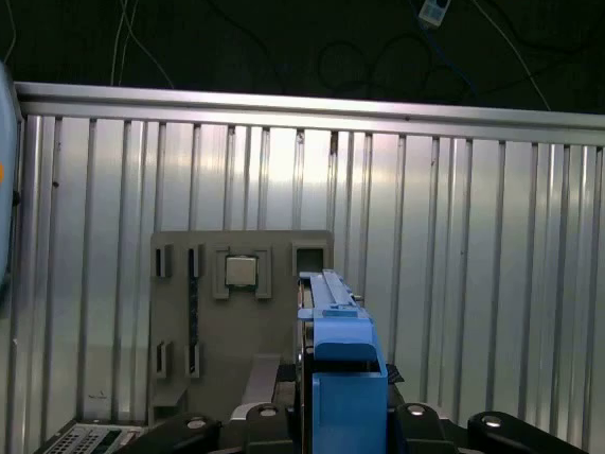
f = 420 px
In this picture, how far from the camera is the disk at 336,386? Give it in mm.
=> 118 millimeters
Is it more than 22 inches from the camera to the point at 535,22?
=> yes
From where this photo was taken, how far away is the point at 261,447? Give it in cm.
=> 9.4 centimeters
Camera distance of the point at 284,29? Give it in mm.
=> 1309 millimeters
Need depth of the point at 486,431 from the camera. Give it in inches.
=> 4.3 inches
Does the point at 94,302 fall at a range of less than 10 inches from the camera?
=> no
